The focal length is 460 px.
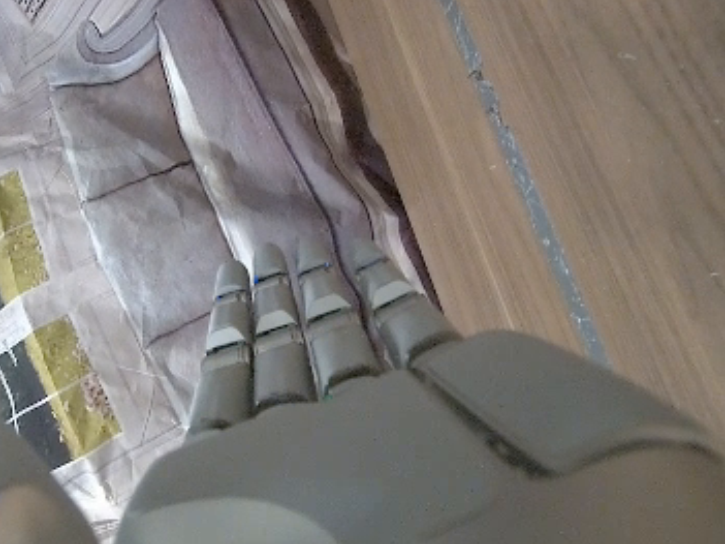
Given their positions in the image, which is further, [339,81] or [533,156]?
[339,81]

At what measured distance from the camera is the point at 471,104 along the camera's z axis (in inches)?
13.69

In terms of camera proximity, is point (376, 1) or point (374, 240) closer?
point (376, 1)

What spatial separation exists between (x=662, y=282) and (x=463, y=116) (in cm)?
17.5

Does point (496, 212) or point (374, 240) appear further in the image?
point (374, 240)

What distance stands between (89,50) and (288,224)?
1.216 ft

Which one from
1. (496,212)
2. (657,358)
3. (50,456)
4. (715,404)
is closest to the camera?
(715,404)

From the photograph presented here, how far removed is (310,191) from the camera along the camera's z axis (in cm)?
56.7

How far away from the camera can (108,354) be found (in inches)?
19.14

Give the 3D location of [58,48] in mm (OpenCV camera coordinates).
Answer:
(-428, -295, 582)

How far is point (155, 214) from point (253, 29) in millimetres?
240

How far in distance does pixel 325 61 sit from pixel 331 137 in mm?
90

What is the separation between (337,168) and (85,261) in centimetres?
31.9

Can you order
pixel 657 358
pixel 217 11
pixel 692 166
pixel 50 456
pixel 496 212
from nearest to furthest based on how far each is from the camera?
pixel 692 166
pixel 657 358
pixel 496 212
pixel 50 456
pixel 217 11

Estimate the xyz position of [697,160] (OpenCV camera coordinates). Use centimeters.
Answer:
(11.2, -3.5, 20.2)

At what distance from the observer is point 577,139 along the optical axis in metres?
0.258

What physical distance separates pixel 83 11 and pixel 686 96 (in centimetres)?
66.6

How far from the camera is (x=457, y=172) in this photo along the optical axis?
0.405m

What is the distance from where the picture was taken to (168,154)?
21.62 inches

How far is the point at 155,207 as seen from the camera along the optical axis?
0.511 meters

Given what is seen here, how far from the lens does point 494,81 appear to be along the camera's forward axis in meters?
0.311

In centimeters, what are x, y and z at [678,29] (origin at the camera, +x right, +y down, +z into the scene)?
(10.0, -7.3, 19.2)

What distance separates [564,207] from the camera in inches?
11.25
